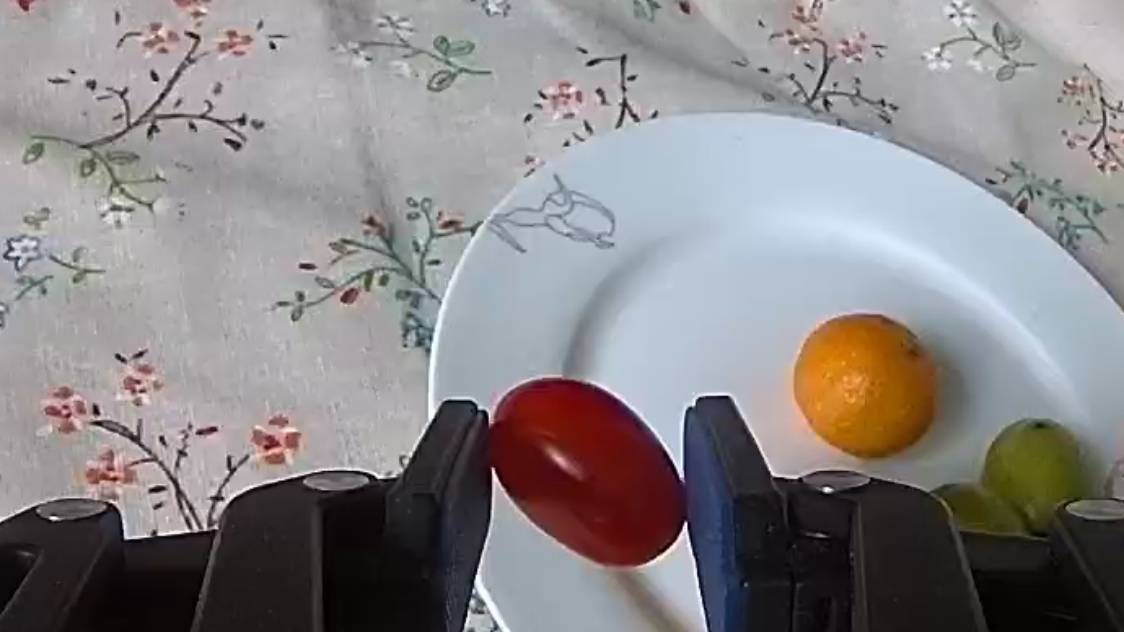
Which way would you flick the green fruit at pixel [1033, 463], right or left from the camera's view, to widen its gap to the orange at pixel [860, 375]?
Options: right | left

right

Cutting the photo along a vertical line between the orange at pixel [860, 375] and the green fruit at pixel [1033, 463], which half, left or right, would the green fruit at pixel [1033, 463] end up in?
Options: left | right

right

